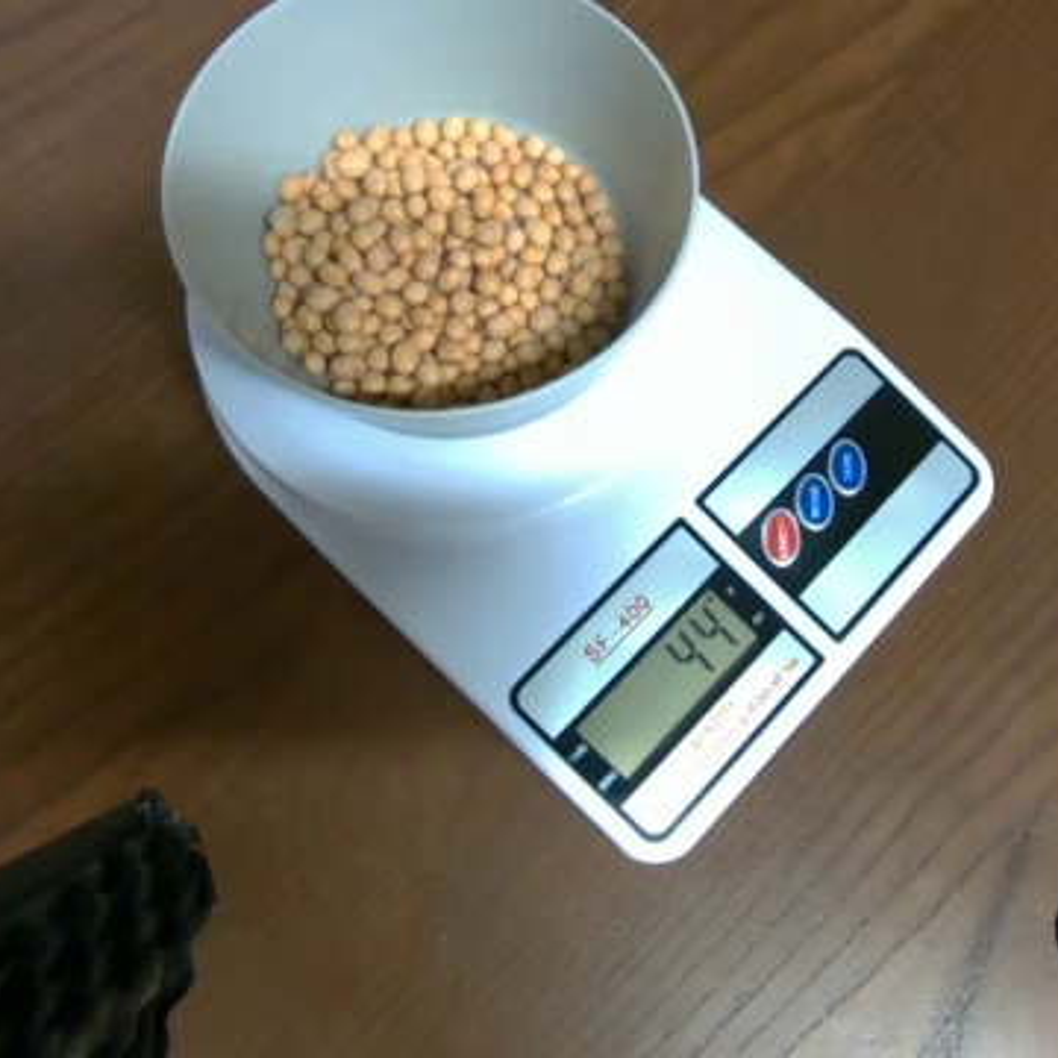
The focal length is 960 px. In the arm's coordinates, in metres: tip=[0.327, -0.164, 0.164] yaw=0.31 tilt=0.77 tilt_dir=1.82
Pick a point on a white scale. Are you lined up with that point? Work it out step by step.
White scale: pixel (645, 559)
Going straight down, the gripper lands at: (600, 844)
Error right in the picture ≈ 0.010 m
Error up in the picture ≈ 0.073 m
Picture right, in the arm's axes = (cos(yaw), sin(yaw)) = (cos(0.31), sin(0.31)) = (0.952, 0.305)
Picture up, in the arm's axes = (-sin(yaw), cos(yaw)) = (-0.305, 0.952)
Move = error right × picture right + error up × picture up = 0.010 × (0.952, 0.305) + 0.073 × (-0.305, 0.952) = (-0.013, 0.073) m
Goal = tip + move = (0.327, -0.164) + (-0.013, 0.073) = (0.314, -0.091) m
Distance to move = √((-0.013)² + 0.073²) = 0.074 m
Lined up (within 0.02 m)? 0.074 ≥ 0.02, so no
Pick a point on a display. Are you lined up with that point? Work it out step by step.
Display: pixel (703, 645)
Going straight down, the gripper lands at: (600, 844)
Error right in the picture ≈ 0.026 m
Error up in the picture ≈ 0.052 m
Picture right, in the arm's axes = (cos(yaw), sin(yaw)) = (cos(0.31), sin(0.31)) = (0.952, 0.305)
Picture up, in the arm's axes = (-sin(yaw), cos(yaw)) = (-0.305, 0.952)
Move = error right × picture right + error up × picture up = 0.026 × (0.952, 0.305) + 0.052 × (-0.305, 0.952) = (0.009, 0.057) m
Goal = tip + move = (0.327, -0.164) + (0.009, 0.057) = (0.336, -0.107) m
Distance to move = √(0.009² + 0.057²) = 0.058 m
Lined up (within 0.02 m)? 0.058 ≥ 0.02, so no
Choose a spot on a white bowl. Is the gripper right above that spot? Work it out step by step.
White bowl: pixel (330, 63)
Going straight down, the gripper lands at: (600, 844)
Error right in the picture ≈ -0.074 m
Error up in the picture ≈ 0.186 m
Picture right, in the arm's axes = (cos(yaw), sin(yaw)) = (cos(0.31), sin(0.31)) = (0.952, 0.305)
Picture up, in the arm's axes = (-sin(yaw), cos(yaw)) = (-0.305, 0.952)
Move = error right × picture right + error up × picture up = -0.074 × (0.952, 0.305) + 0.186 × (-0.305, 0.952) = (-0.127, 0.155) m
Goal = tip + move = (0.327, -0.164) + (-0.127, 0.155) = (0.200, -0.009) m
Distance to move = √((-0.127)² + 0.155²) = 0.200 m
Lined up (within 0.02 m)? 0.200 ≥ 0.02, so no
